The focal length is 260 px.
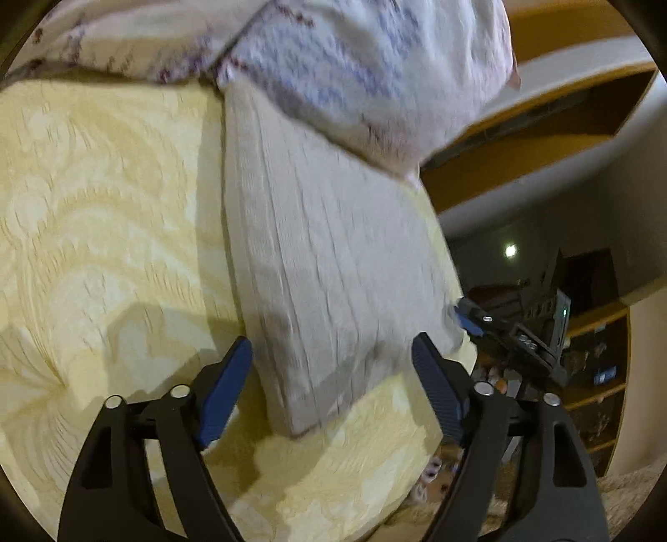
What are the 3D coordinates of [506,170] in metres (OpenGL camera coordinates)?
(1.125, 0.650, -1.298)

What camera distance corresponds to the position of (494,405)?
61mm

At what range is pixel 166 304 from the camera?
11.0cm

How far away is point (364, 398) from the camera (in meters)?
0.195

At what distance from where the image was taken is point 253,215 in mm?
139

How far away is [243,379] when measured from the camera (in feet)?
0.330

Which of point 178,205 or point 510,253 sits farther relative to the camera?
point 510,253

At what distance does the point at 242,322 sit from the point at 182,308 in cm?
3.7

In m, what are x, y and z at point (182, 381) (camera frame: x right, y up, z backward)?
(-0.073, -0.054, -0.103)

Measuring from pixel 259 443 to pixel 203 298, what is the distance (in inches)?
3.46

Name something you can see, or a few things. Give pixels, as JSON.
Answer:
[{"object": "yellow patterned bedspread", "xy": [104, 217]}, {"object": "grey ribbed garment", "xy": [317, 267]}]

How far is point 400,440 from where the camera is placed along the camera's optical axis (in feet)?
0.695

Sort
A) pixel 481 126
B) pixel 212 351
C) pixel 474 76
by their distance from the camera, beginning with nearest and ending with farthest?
pixel 212 351 → pixel 474 76 → pixel 481 126

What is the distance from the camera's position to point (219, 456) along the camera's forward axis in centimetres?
9.8

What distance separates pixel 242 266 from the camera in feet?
0.438

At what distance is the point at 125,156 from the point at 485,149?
1.877 metres

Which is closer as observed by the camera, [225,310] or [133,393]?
[133,393]

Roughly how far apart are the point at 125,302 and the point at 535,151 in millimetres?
1899
